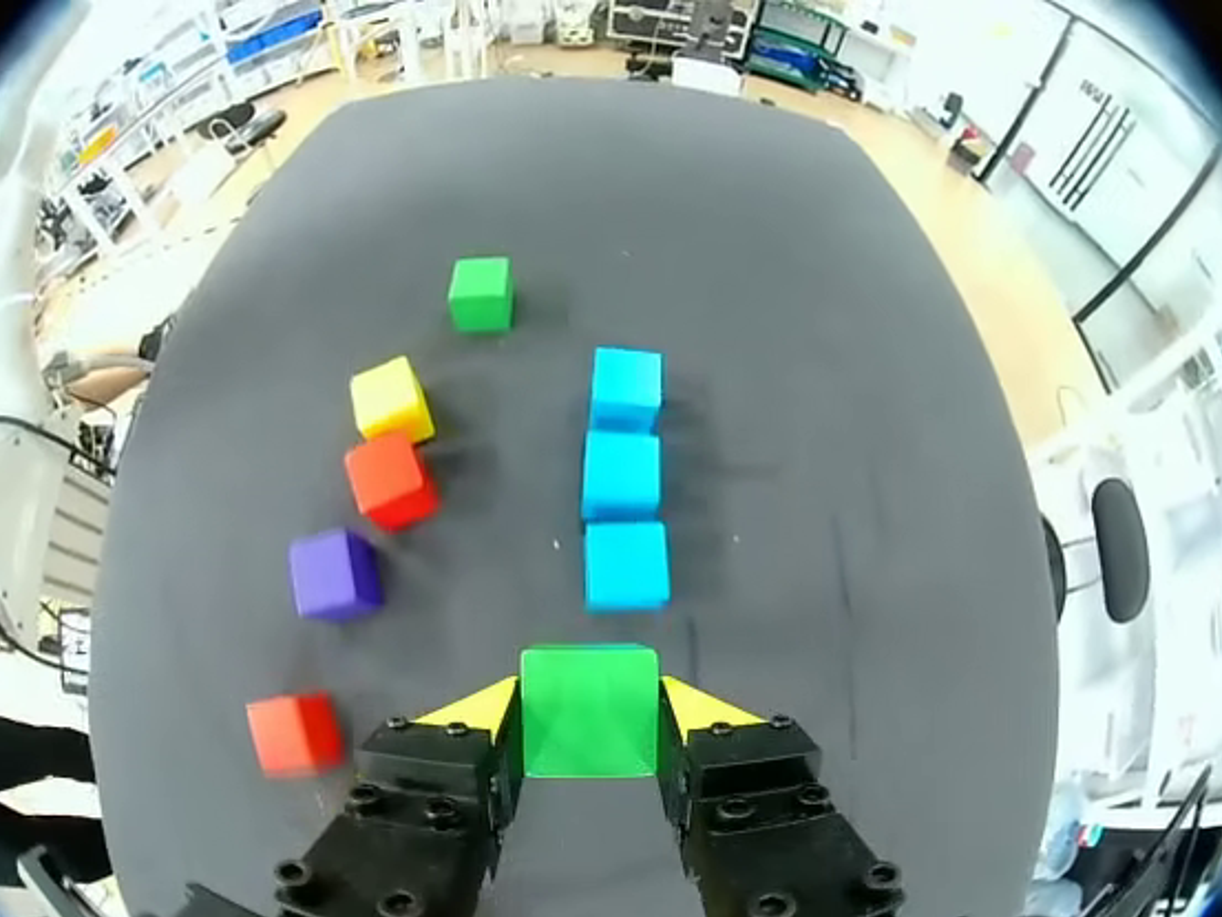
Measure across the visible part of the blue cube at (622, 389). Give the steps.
Real size ~ 3.1 cm
Edges: (592, 388), (662, 392)
Size in pixels = sqrt((662 - 592)**2 + (392 - 388)**2) = 70 px
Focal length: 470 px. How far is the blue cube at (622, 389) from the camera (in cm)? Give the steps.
Depth = focal length * real size / size in pixels = 470 * 3.1 / 70 = 20.8 cm
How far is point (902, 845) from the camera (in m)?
0.168
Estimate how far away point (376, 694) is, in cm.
17.7
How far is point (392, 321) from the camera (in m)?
0.237
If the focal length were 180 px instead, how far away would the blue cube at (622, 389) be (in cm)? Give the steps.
Depth = focal length * real size / size in pixels = 180 * 3.1 / 70 = 8.0 cm
